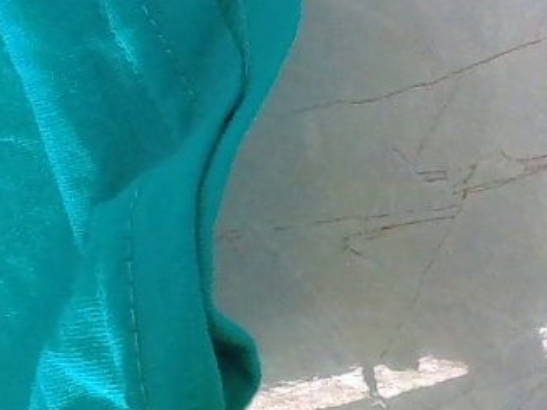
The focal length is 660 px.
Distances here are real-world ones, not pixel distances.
d(the spot at pixel (246,186), the spot at pixel (286,243)) ... 1.3 cm.
range to the spot at pixel (66,281) ... 12.7 cm.
line length the spot at pixel (427,295) to the spot at pixel (407,367) ... 1.4 cm.
the spot at pixel (218,205)–the spot at pixel (66,281) distance ... 3.8 cm.
depth of the spot at pixel (427,295) ... 11.8 cm.
sensor-to-spot at pixel (246,186) distance ... 11.9 cm.
